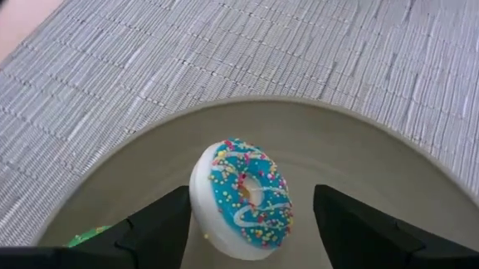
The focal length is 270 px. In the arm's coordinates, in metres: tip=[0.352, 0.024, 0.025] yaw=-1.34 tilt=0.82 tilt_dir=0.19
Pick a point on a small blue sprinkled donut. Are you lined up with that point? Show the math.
Small blue sprinkled donut: pixel (245, 199)
Where the gripper would land, going straight down: (255, 199)
Offset right in the picture ~ -0.005 m
Offset up in the picture ~ -0.003 m
Picture right, in the arm's axes = (cos(yaw), sin(yaw)) = (cos(-1.34), sin(-1.34)) = (0.229, -0.973)
Picture up, in the arm's axes = (-sin(yaw), cos(yaw)) = (0.973, 0.229)
Move = offset right * picture right + offset up * picture up = -0.005 * (0.229, -0.973) + (-0.003) * (0.973, 0.229) = (-0.004, 0.004) m
Target = tip + move = (0.352, 0.024) + (-0.004, 0.004) = (0.348, 0.028) m
Length of the move = sqrt((-0.004)**2 + 0.004**2) = 0.006 m
Lined up (within 0.02 m)? 0.006 < 0.02, so yes
